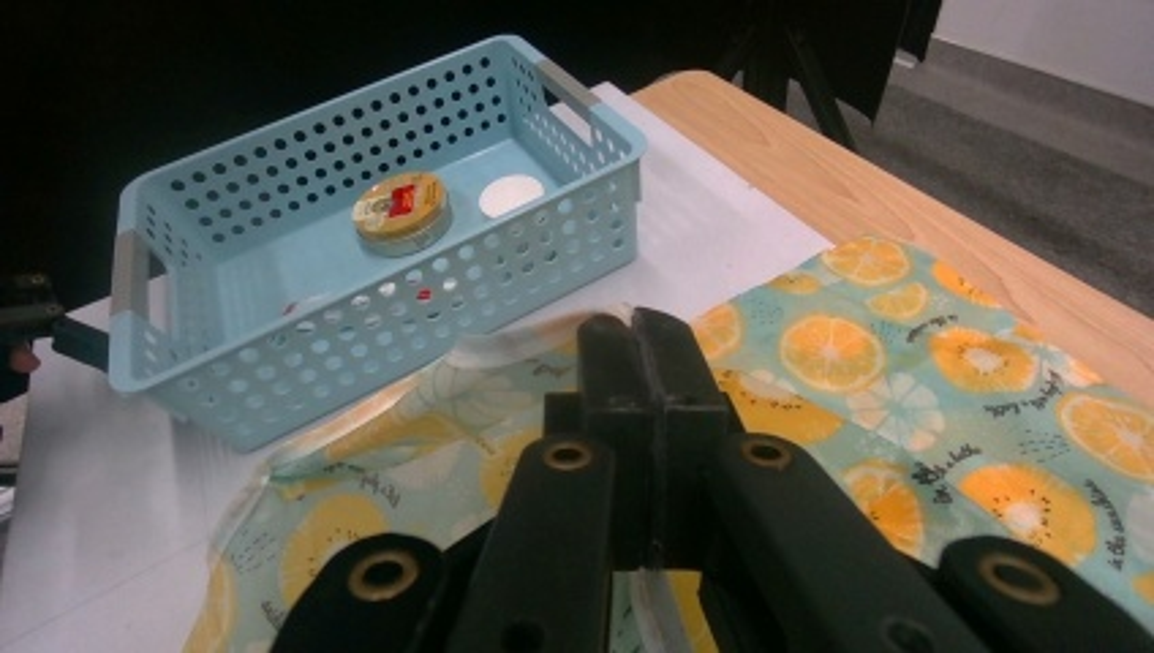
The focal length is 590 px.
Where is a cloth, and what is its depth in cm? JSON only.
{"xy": [973, 433], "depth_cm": 26.8}
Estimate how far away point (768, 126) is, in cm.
48.9
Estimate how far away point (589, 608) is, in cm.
5.0
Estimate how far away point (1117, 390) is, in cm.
27.1
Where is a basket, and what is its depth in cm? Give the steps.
Pixel: (287, 319)
Opposite edges: (109, 352), (622, 119)
Apparent size = √((622 - 109)² + (352 - 119)²) = 563 px
Physical size ≈ 29.4 cm
Depth = focal length · physical size / apparent size = 590 · 29.4 / 563 = 30.8 cm
